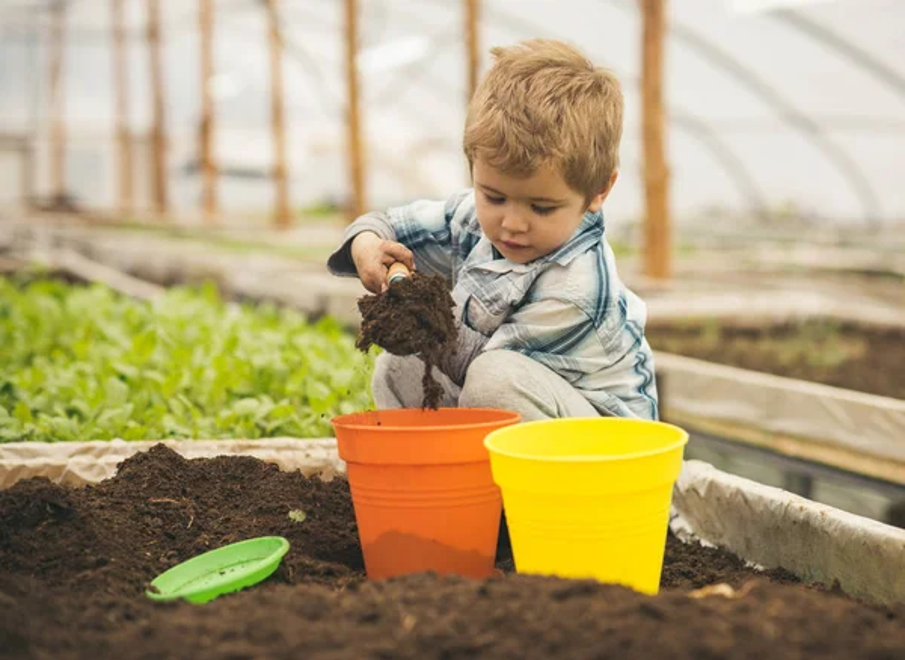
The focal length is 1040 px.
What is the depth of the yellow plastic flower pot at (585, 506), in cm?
158.2
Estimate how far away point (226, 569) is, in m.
1.74
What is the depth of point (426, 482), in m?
1.78
